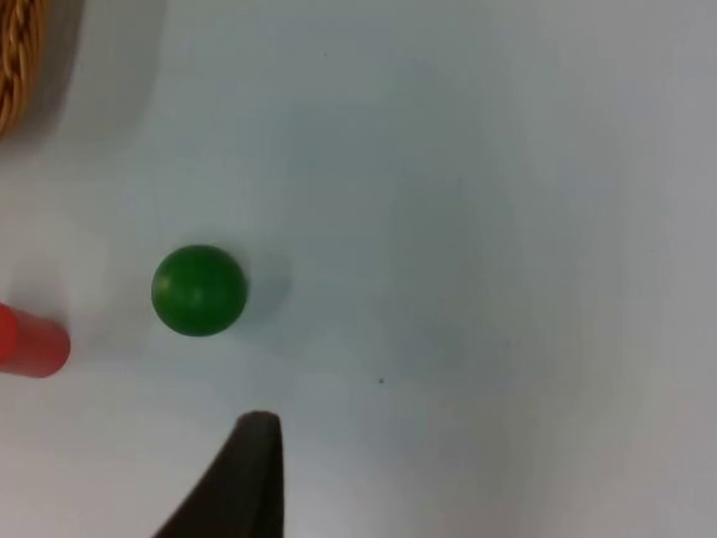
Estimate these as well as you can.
**To guide a person at the camera from the green ball to the red cylinder seen at (8, 339), do I say go right or left?**
left

**If I want a cropped picture showing the green ball without the red cylinder seen at (8, 339), should I cut from the left or right side?**
left

